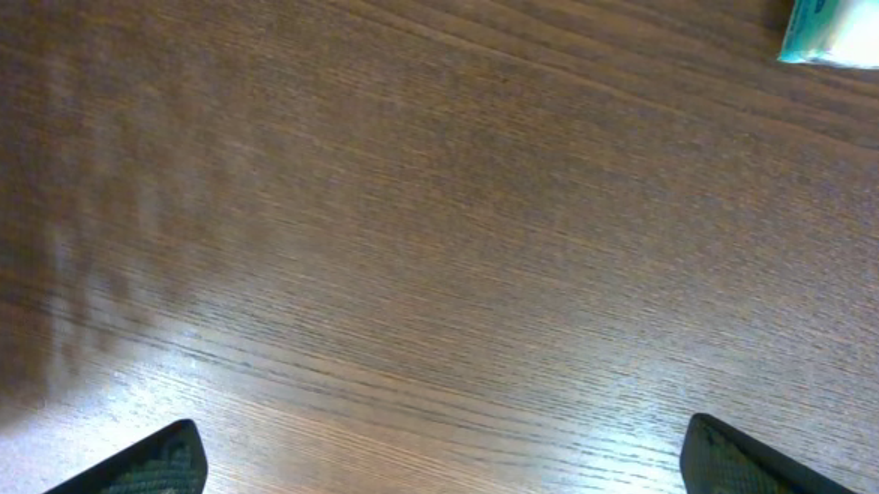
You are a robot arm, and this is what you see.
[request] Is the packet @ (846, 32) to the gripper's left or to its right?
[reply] Right.
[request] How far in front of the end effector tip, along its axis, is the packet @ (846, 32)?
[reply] The packet @ (846, 32): 6.8 centimeters.
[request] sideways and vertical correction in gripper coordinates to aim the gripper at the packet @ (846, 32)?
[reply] Go 10.4 centimeters right and 7.3 centimeters up.
